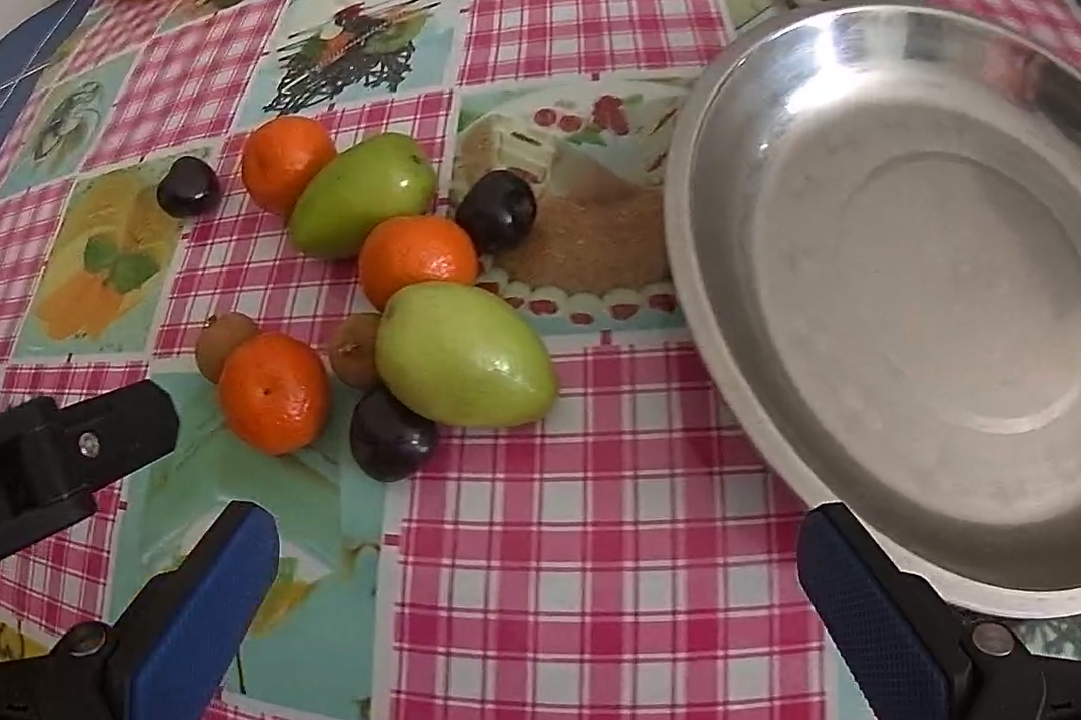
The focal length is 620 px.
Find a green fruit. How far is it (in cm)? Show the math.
Location: (455, 354)
Opposite edges: (376, 354), (547, 354)
Size in pixels = 547 - 376 = 171 px
Physical size ≈ 4.7 cm
Depth = focal length × physical size / size in pixels = 620 × 4.7 / 171 = 17.0 cm
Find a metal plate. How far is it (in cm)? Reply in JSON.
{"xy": [951, 291], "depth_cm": 18.1}
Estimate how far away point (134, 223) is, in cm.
26.6
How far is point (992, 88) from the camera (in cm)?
20.1
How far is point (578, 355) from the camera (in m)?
0.195
